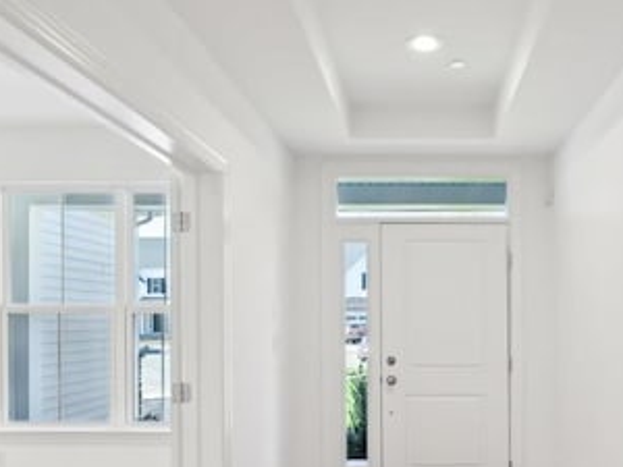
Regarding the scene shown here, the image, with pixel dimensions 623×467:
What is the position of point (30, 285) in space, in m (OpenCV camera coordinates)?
(-1.93, 0.39, 5.14)

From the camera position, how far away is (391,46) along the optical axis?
10.8 ft

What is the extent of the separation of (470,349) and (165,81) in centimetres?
291

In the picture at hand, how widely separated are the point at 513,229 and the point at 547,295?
51cm

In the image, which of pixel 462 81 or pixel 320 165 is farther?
pixel 320 165

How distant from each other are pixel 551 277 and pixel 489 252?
1.51 ft

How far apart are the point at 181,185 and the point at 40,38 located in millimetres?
1393

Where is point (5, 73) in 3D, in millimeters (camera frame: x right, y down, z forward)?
(-1623, -843, 4129)

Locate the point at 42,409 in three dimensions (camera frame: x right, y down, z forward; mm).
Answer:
(-1841, 1251, 4994)

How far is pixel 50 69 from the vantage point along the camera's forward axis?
188 centimetres

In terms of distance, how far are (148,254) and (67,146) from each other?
0.91 meters

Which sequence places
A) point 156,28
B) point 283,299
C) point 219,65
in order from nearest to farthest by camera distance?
point 156,28 < point 219,65 < point 283,299

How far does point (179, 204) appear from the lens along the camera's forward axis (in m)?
3.10

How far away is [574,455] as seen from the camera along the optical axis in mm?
3668

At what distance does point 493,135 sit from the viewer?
4.12m

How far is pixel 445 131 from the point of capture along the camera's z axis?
418 cm

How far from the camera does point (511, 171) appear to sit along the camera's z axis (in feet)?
15.0

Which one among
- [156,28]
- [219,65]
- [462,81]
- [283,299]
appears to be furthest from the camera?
[283,299]

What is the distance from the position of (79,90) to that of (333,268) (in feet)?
9.37

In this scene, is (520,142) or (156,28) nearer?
(156,28)

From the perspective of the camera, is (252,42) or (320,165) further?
(320,165)

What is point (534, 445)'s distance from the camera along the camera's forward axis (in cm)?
434

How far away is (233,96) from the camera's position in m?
3.28
